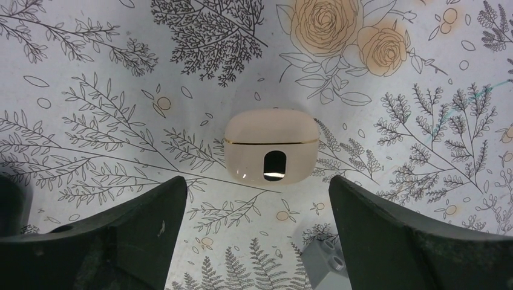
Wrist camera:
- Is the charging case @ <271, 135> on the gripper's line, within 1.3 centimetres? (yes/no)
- no
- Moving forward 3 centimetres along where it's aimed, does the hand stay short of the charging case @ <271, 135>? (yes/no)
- no
